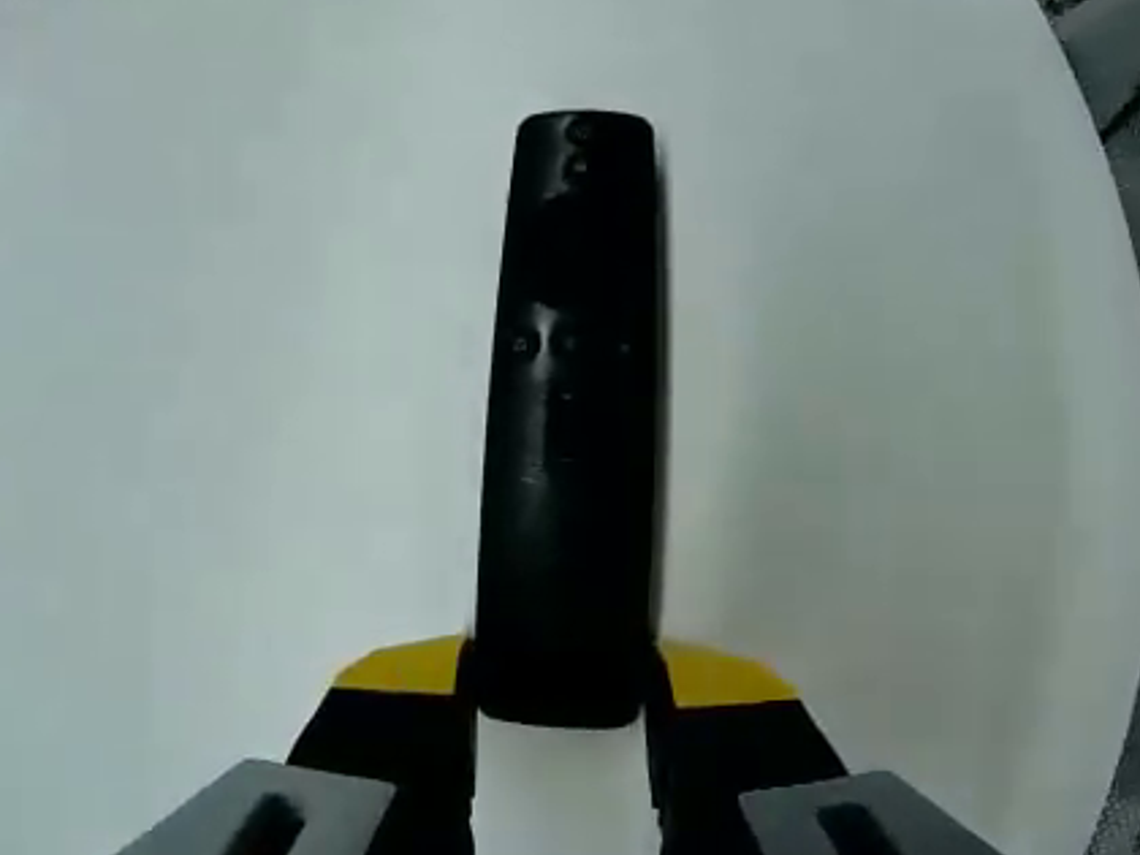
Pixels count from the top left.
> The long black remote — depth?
approximately 11.9 cm
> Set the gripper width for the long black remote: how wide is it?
approximately 3.7 cm
